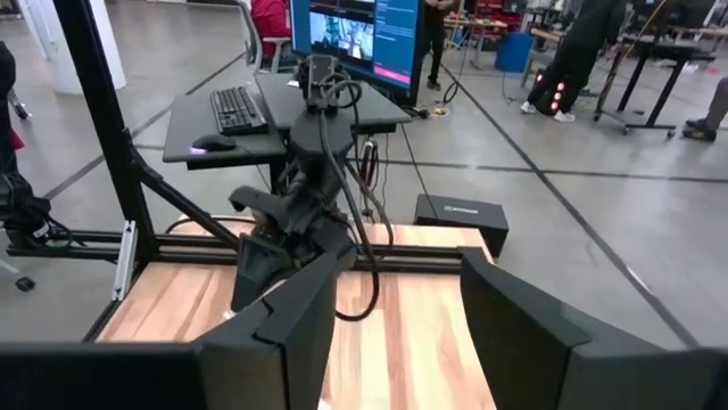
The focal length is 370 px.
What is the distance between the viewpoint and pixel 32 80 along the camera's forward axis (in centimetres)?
388.5

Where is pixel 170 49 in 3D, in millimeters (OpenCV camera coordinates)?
(-2696, -2161, 5077)

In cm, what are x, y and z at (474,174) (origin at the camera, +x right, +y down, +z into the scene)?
(93.9, -26.1, 313.2)

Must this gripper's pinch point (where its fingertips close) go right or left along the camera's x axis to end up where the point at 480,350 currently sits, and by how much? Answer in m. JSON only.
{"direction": "right", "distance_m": 0.018}

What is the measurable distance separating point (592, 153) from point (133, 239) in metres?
4.116

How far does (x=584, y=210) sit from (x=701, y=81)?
12.918ft

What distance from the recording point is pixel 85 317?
160.4 centimetres

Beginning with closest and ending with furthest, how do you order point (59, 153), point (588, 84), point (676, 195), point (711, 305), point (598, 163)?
point (711, 305) → point (59, 153) → point (676, 195) → point (598, 163) → point (588, 84)

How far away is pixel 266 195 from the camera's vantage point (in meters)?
0.358

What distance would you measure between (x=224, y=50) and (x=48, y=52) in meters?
2.101

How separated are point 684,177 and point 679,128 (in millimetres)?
1402

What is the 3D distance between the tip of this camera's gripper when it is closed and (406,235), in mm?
817

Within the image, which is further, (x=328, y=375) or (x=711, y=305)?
(x=711, y=305)

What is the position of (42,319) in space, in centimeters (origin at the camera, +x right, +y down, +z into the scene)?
(-138.7, 49.1, 157.6)

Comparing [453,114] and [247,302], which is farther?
[453,114]

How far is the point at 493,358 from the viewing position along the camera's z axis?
0.083 m

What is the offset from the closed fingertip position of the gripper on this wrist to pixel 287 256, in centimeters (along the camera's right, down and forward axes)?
(-9.1, 3.5, 27.6)

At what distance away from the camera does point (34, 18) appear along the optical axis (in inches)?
126.96

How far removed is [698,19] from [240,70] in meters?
4.952

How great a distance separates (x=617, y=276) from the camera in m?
2.194

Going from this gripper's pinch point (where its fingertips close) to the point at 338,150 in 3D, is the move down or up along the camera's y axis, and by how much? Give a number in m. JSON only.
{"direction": "up", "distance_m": 0.075}

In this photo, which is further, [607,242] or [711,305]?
[607,242]

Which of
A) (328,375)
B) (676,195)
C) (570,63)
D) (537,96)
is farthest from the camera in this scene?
(537,96)

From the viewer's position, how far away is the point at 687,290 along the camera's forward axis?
84.22 inches

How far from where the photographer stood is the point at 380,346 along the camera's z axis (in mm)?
653

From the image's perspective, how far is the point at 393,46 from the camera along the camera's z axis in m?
1.012

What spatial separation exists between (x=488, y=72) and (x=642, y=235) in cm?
427.9
